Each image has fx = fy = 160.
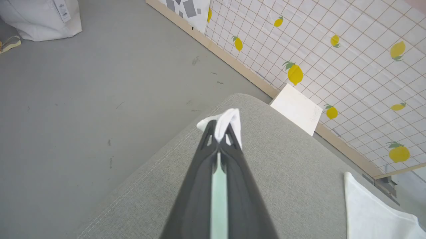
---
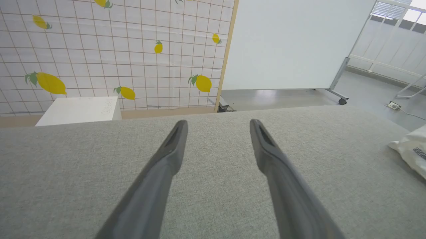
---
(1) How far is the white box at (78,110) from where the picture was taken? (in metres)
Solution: around 0.588m
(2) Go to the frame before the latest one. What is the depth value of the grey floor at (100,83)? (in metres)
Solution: around 0.801m
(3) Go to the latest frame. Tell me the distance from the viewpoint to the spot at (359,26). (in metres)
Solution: around 1.191m
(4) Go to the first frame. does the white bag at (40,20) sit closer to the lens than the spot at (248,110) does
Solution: nope
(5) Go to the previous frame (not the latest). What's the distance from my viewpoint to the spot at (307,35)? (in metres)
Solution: around 0.691m
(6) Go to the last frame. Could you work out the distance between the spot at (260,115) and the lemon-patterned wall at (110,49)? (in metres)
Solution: around 0.593m
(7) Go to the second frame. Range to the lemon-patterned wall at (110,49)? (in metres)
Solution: around 0.599m
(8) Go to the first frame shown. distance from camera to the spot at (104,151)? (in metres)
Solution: around 0.651m
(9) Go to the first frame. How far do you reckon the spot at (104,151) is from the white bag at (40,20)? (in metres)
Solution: around 0.761m
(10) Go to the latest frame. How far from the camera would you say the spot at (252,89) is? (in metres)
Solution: around 1.170m
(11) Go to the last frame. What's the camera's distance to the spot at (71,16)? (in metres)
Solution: around 0.507m
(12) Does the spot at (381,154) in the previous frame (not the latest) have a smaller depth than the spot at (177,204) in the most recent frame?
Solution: nope
